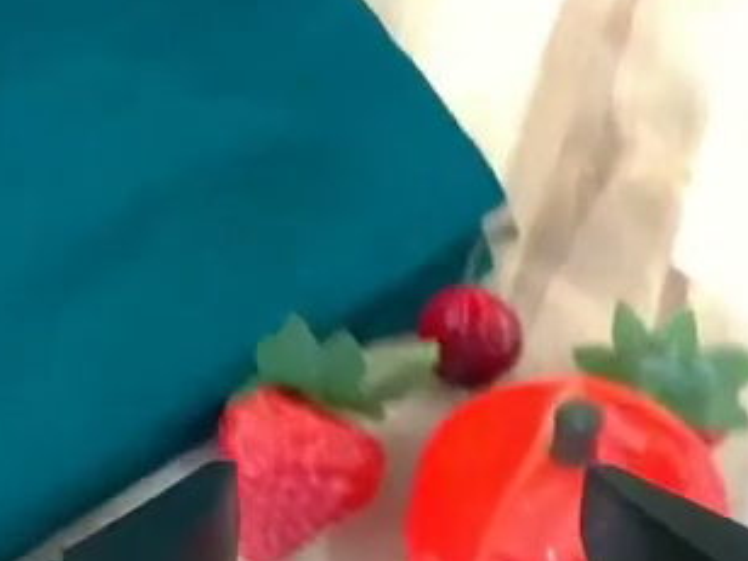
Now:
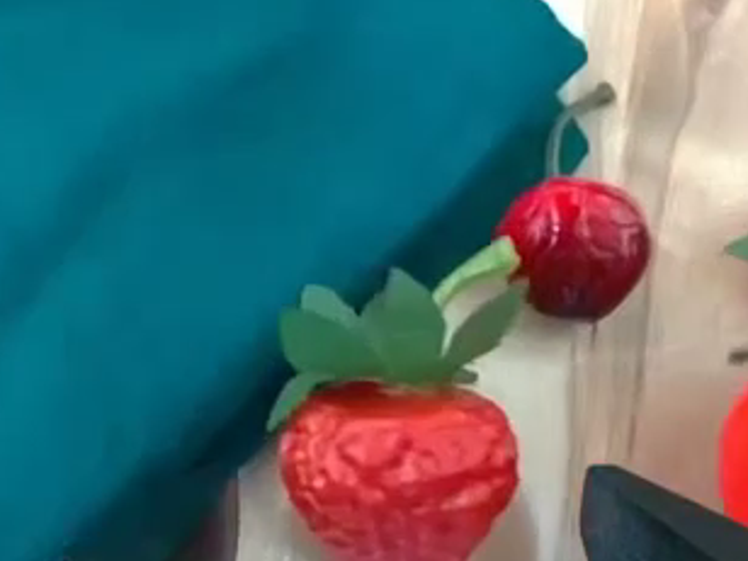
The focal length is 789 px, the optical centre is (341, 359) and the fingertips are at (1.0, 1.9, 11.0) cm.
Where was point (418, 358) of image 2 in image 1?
[341, 390]
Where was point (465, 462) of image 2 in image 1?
[345, 461]
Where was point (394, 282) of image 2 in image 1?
[348, 337]
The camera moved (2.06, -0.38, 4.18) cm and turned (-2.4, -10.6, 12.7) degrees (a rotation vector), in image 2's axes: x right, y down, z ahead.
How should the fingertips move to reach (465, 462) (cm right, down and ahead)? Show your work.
Match in image 1: (345, 461)
Lens distortion: small
With the camera's turn undone = (345, 461) rotated by (2.4, 10.6, -12.7) degrees = (511, 410)
Disparity in y = 410 - 462 = -52 px
Pixels from centre = 410 - 359 = 51 px
Depth = (focal length * move down - pixels from centre * move ahead) / disparity = (789 * (-0.38) - 51 * 4.18) / (-52) = (-299.82 - 213.18) / (-52) = -513 / (-52) = 9.9 cm
Right of the camera = (x - centre x) * depth / focal length = (465 - 341) * 9.9 / 789 = 1.6 cm
Down from the camera = (y - centre y) * depth / focal length = (462 - 359) * 9.9 / 789 = 1.3 cm
Offset = (right, down, depth) - fingertips = (1.6, 1.3, 9.9) - (1.0, 1.9, 11.0) = (0.6, -0.6, -1.1) cm
Between the fingers? yes
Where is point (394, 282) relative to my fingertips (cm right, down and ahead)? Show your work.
Match in image 1: (348, 337)
Lens distortion: small
With the camera's turn undone = (348, 337) rotated by (2.4, 10.6, -12.7) degrees = (486, 286)
Disparity in x = 486 - 394 = 92 px
Pixels from centre = 486 - 341 = 145 px
Depth = (focal length * move right - pixels from centre * move ahead) / disparity = (789 * 2.06 - 145 * 4.18) / 92 = (1625.34 - 606.1) / 92 = 1019.24 / 92 = 11.1 cm
Right of the camera = (x - centre x) * depth / focal length = (394 - 341) * 11.1 / 789 = 0.7 cm
Down from the camera = (y - centre y) * depth / focal length = (282 - 359) * 11.1 / 789 = -1.1 cm
Offset = (right, down, depth) - fingertips = (0.7, -1.1, 11.1) - (1.0, 1.9, 11.0) = (-0.3, -3.0, 0.1) cm
Between the fingers? no
